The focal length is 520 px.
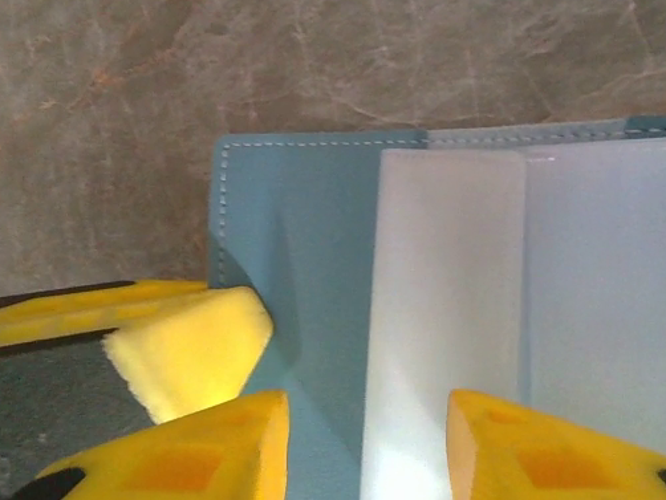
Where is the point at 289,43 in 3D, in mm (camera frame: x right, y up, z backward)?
(-12, 56, -138)

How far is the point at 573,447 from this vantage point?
0.230ft

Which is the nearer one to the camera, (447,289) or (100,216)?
(447,289)

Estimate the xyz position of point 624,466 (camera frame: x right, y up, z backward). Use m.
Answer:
(0.037, -0.027, -0.064)

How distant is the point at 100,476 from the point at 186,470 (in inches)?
0.49

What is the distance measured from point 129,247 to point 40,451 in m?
0.097

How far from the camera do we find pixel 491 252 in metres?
0.104

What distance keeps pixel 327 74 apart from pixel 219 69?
0.042m

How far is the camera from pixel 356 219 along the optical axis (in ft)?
0.401

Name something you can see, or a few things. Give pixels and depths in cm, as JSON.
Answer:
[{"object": "whitish panel", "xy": [449, 291], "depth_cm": 11.0}]

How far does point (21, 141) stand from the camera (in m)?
0.240

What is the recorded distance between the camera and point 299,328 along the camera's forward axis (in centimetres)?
13.3

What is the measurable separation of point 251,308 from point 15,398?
0.052 meters

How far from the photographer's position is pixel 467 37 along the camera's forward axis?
10.7cm

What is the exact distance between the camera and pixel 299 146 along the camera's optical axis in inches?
5.09

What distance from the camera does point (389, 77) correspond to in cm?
12.0

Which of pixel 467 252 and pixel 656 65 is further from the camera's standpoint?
pixel 467 252

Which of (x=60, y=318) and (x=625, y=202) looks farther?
(x=60, y=318)
